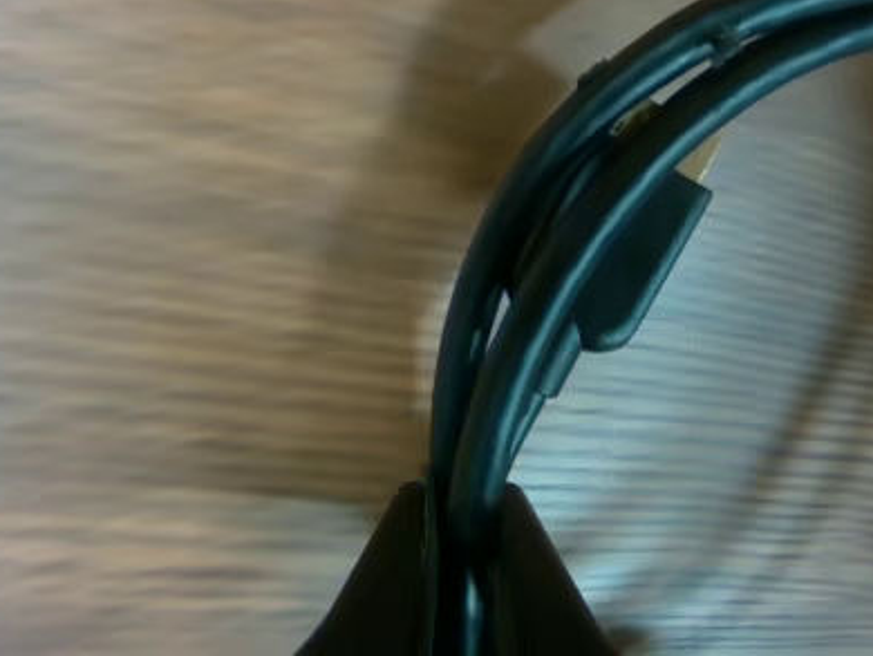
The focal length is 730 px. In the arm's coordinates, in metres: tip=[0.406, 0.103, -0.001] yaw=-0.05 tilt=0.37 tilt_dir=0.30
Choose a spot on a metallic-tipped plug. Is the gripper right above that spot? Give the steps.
Metallic-tipped plug: pixel (652, 242)
Going straight down, the gripper lands at: (430, 461)
Offset right in the image ≈ 0.023 m
Offset up in the image ≈ 0.036 m
Image right, in the arm's axes = (cos(yaw), sin(yaw)) = (cos(-0.05), sin(-0.05)) = (0.999, -0.050)
Image up, in the arm's axes = (-sin(yaw), cos(yaw)) = (0.050, 0.999)
Move = offset right × image right + offset up × image up = 0.023 × (0.999, -0.050) + 0.036 × (0.050, 0.999) = (0.025, 0.035) m
Goal = tip + move = (0.406, 0.103) + (0.025, 0.035) = (0.431, 0.138) m
Distance to move = √(0.025² + 0.035²) = 0.043 m
Lined up (within 0.02 m)? 0.043 ≥ 0.02, so no
